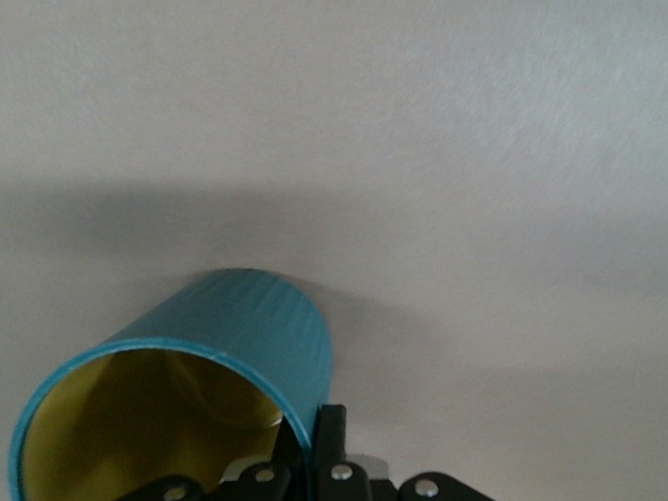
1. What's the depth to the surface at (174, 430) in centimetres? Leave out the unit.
19.5
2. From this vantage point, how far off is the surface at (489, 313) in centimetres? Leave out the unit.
20.9
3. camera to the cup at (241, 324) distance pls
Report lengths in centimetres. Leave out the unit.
14.7
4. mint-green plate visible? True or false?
false
